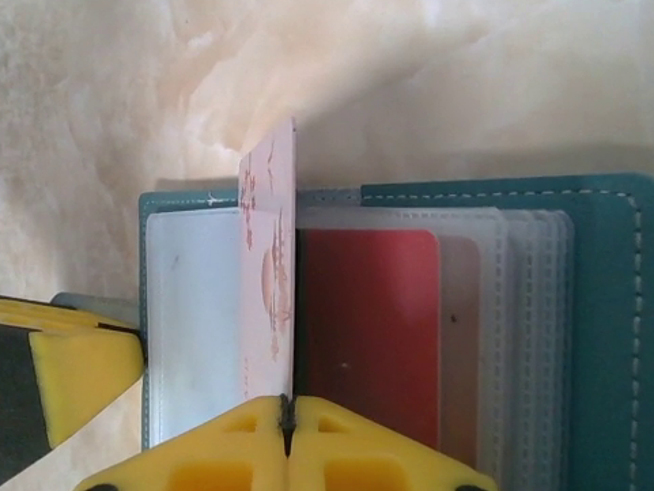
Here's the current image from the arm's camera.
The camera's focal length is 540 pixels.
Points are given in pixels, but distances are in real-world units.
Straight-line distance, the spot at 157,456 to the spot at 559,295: 69 mm.
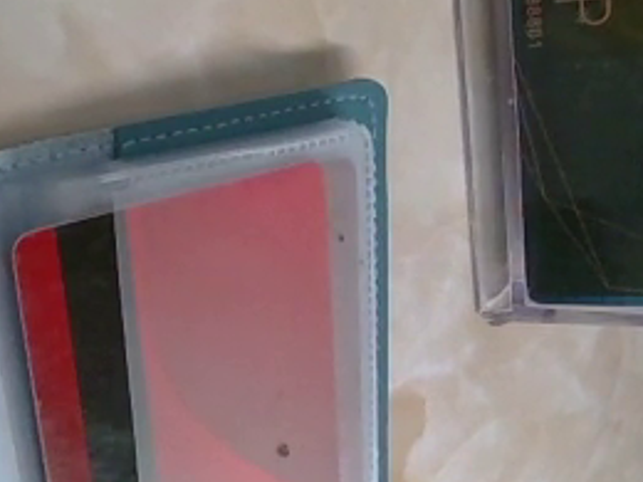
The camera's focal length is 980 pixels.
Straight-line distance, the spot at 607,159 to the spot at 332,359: 87 mm.
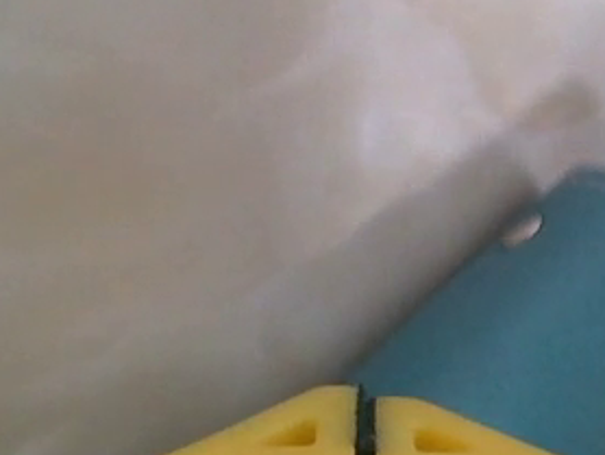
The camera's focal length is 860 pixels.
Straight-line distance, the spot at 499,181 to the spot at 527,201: 9 mm.
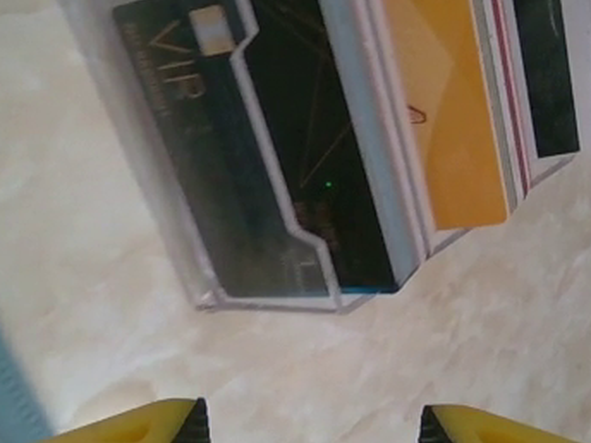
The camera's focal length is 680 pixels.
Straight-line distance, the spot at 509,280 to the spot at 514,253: 14 mm.
